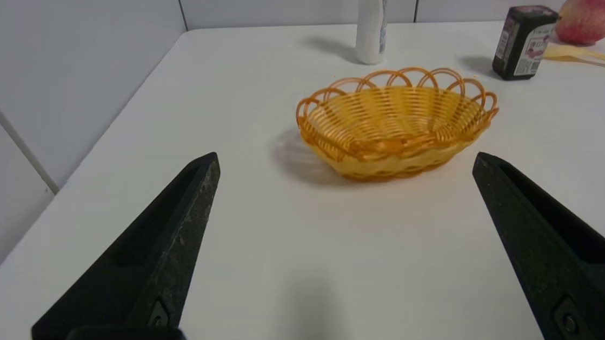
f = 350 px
Query: How far away does the point at (360, 179) sit from the point where this was shot in centimeters? No need to be exact. Just the number.
Result: 31
Query: How far does the point at (336, 152) lie from the point of view of this shot in centimeters? No need to be exact. Just the number.
Result: 28
Query: What depth would a depth sensor at the camera report for the point at (513, 114) in centimeters? No need to be exact. Just the number.
Result: 38
Query: From this vantage point, how far off is the point at (588, 92) in centimeters? No need to be exact. Just the number.
Result: 40
Query: Does the point at (125, 338) fall at a range of less than 10 cm from the camera? Reply YES or NO.
Result: YES
Query: Checking: how far is the point at (360, 179) from the point at (125, 338) in centimeters? No need to be exact. Just the number.
Result: 26
Query: Of the point at (54, 159) and the point at (328, 257), which lies nearer to the camera?
Result: point at (328, 257)
Query: Can you estimate how far the point at (513, 114) is from the point at (336, 152) in centimeters? No need to be exact. Just the number.
Result: 24
